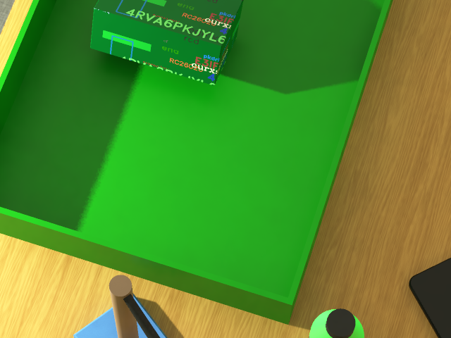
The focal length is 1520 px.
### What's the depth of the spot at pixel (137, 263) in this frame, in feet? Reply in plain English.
Close to 5.6 feet.

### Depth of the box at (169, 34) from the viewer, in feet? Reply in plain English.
Somewhere near 5.8 feet.

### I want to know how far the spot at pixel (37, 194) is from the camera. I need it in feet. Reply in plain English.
Maybe 5.8 feet.

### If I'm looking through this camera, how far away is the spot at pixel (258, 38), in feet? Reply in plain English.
The camera is 6.1 feet from the spot at pixel (258, 38).

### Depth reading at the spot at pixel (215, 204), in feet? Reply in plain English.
Its depth is about 5.8 feet.

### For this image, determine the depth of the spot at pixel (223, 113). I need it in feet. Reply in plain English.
6.0 feet or so.

